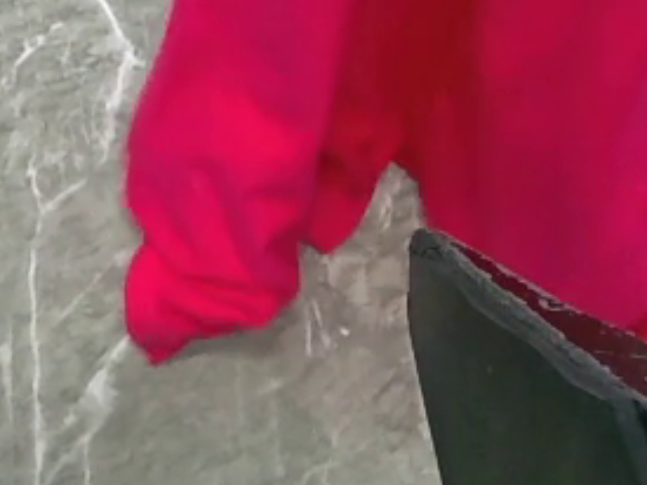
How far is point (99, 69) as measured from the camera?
0.489 metres

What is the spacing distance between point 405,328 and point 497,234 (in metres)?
0.069

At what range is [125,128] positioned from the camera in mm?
474

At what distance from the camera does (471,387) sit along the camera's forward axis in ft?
0.402

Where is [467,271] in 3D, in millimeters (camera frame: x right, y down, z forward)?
(18, 4, 126)

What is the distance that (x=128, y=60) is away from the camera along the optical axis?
1.633 feet

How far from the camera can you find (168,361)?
416 millimetres

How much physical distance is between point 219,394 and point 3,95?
0.191 m

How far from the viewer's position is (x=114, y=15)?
20.12 inches

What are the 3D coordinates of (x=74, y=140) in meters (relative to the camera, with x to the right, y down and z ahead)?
(-0.128, -0.052, 0.460)

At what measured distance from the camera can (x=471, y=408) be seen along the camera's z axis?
12.3 cm

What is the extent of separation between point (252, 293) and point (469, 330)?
0.281 meters

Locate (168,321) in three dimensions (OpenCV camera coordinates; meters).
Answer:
(-0.067, 0.034, 0.395)

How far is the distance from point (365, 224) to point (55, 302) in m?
0.167

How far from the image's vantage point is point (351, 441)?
42.6 centimetres

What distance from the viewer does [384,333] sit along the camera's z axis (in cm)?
46.0

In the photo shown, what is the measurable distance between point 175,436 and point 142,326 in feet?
0.161

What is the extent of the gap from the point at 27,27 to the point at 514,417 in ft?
1.454
